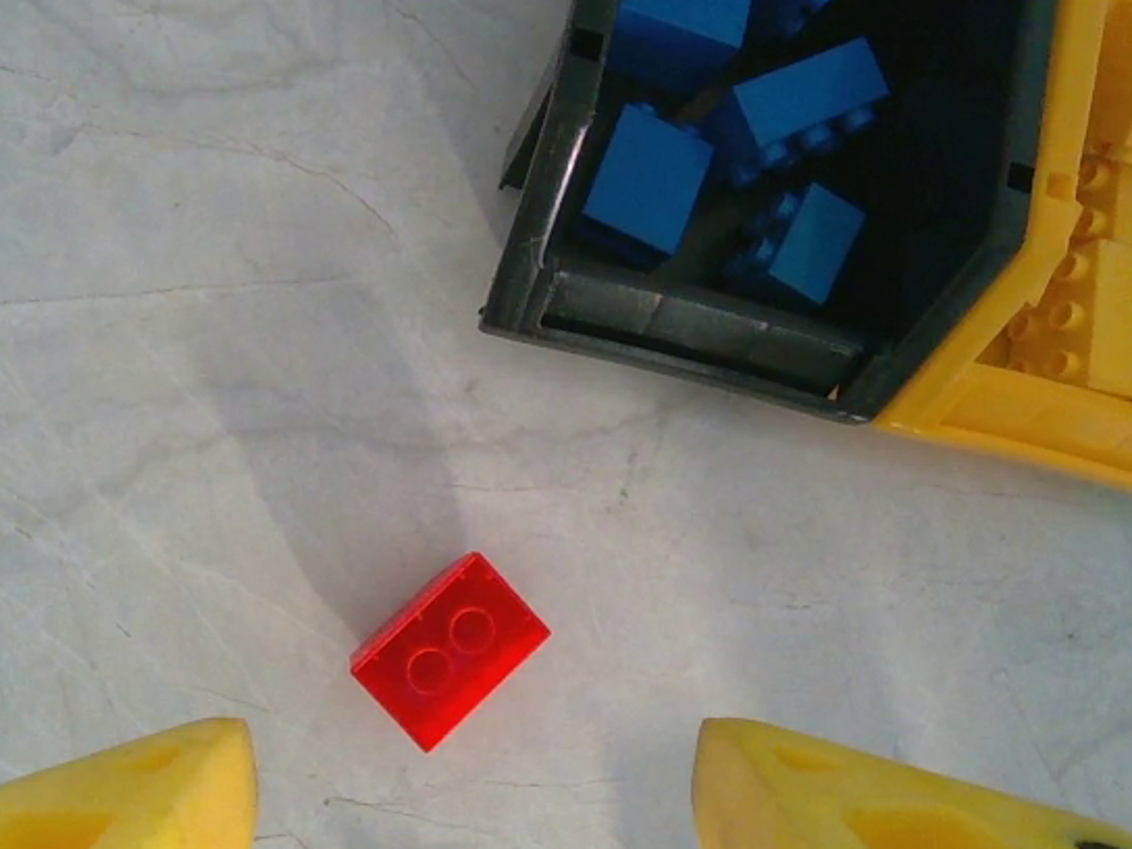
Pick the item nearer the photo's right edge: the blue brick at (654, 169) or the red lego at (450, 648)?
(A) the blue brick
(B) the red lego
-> A
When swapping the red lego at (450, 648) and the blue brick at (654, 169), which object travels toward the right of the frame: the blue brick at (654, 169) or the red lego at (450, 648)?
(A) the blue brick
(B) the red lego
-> B
